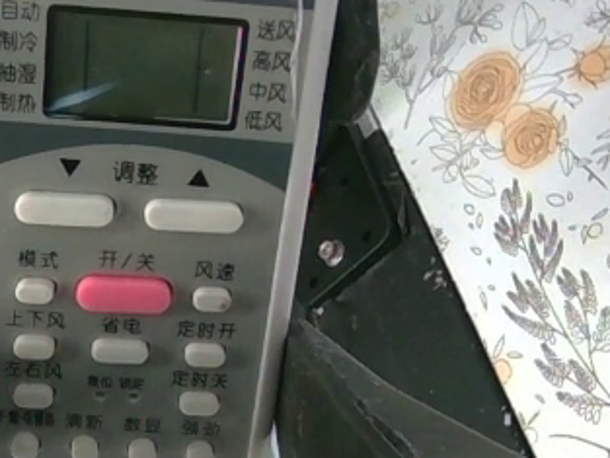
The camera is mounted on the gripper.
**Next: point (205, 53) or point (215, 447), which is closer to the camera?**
Point (205, 53)

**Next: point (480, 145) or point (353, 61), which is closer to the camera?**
Point (353, 61)

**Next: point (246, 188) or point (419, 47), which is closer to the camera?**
Point (246, 188)

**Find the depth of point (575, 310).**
Approximately 13.9 inches

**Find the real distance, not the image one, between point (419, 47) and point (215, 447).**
Approximately 14.3 inches

